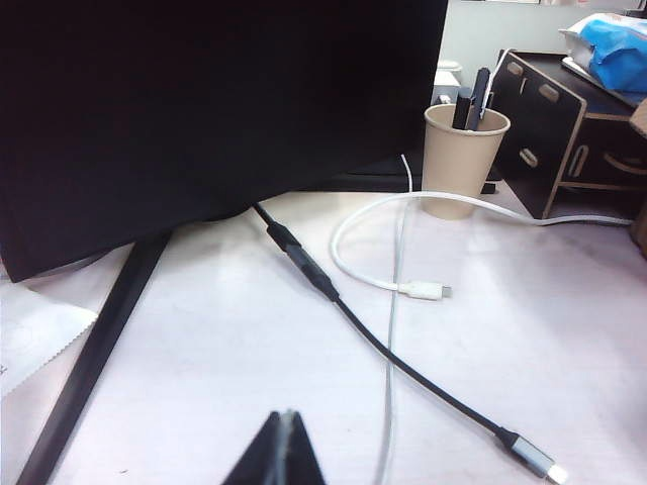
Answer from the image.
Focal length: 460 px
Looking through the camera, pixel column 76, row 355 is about 28.7 cm away.
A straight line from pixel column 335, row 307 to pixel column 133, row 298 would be 14.4 cm long.
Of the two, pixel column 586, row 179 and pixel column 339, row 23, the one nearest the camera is pixel column 339, row 23.
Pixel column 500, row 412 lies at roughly 26.8 cm from the camera.
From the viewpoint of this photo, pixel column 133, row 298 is 32.9 cm away.
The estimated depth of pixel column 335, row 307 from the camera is 33.5 cm.
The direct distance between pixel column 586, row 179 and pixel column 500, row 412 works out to 25.3 cm.
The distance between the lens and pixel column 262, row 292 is 34.5 cm.
